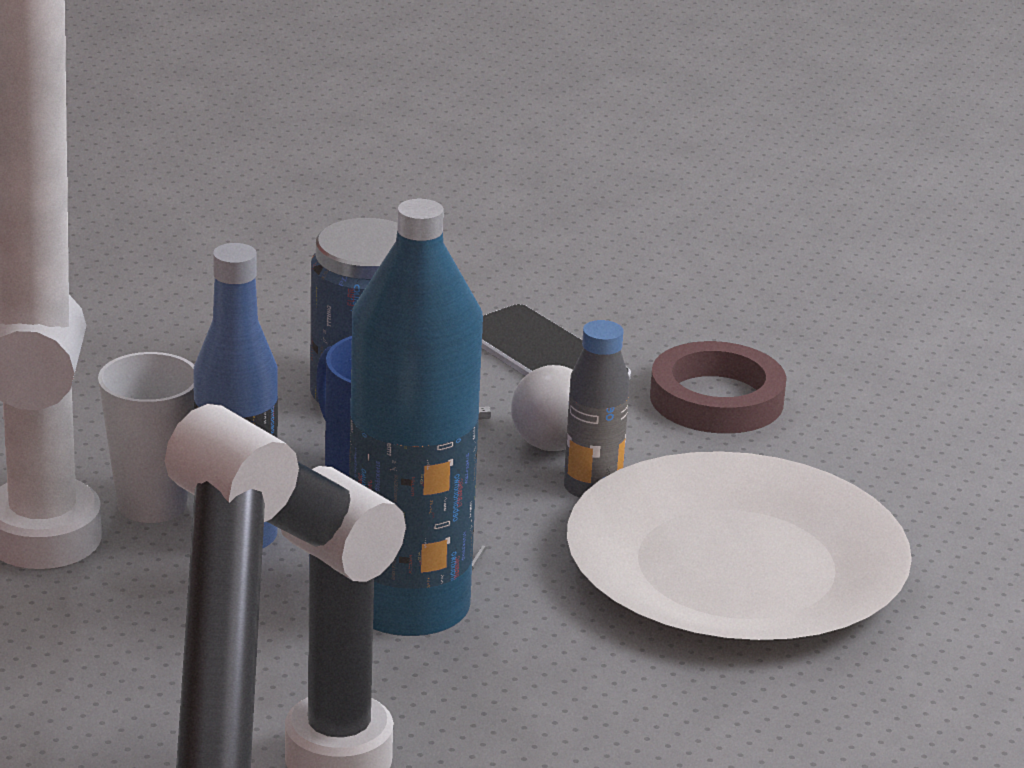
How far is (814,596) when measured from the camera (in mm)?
2001

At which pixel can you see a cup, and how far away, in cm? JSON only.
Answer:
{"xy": [145, 430], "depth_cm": 200.6}

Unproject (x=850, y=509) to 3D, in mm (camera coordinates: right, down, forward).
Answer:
(254, 94, 2083)

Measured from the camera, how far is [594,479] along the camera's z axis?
2.101 meters

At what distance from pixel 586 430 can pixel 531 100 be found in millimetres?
745

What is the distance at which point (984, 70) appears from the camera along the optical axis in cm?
287.2

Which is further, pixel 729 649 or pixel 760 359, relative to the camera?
pixel 760 359

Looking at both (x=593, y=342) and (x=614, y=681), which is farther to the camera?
(x=593, y=342)

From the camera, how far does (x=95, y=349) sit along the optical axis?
7.477 feet

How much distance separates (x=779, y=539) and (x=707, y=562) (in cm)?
6.6

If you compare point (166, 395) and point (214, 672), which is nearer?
point (214, 672)

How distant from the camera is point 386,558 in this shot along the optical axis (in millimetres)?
1722

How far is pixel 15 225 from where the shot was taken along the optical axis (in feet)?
6.148

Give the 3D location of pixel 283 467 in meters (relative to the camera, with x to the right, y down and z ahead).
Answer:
(-0.133, 0.049, 1.619)

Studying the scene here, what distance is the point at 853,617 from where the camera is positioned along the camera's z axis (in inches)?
76.74

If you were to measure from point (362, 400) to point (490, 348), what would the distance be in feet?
1.437

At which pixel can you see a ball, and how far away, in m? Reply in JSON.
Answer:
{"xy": [543, 407], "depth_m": 2.129}

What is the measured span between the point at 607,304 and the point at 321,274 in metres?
0.329

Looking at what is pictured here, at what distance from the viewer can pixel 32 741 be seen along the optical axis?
5.972 feet
